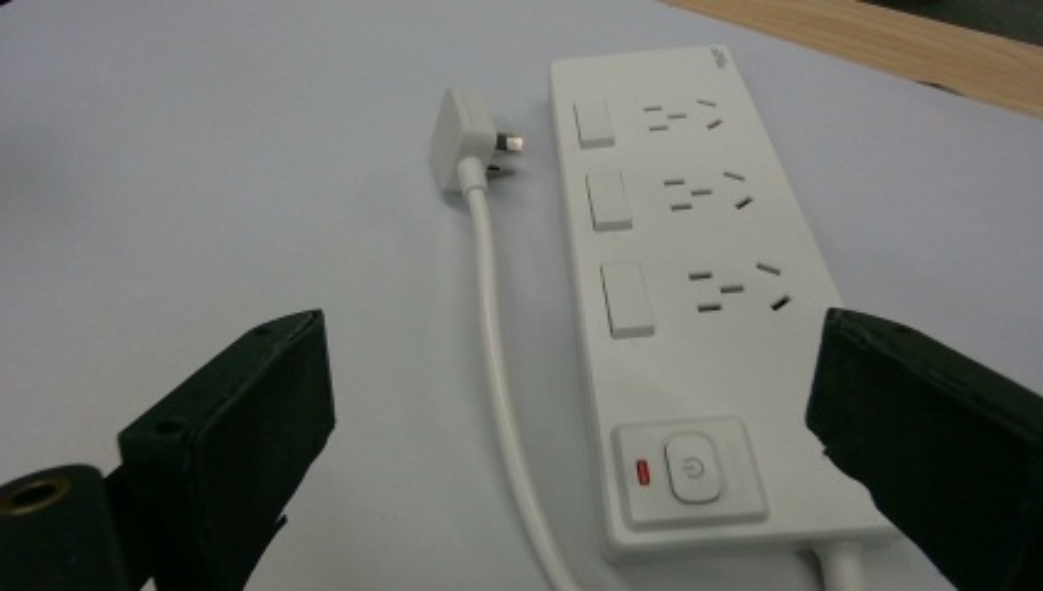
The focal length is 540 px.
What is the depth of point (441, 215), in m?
0.242
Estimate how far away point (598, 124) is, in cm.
22.6
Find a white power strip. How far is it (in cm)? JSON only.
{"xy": [707, 291], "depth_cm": 18.0}
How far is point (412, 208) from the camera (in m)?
0.245
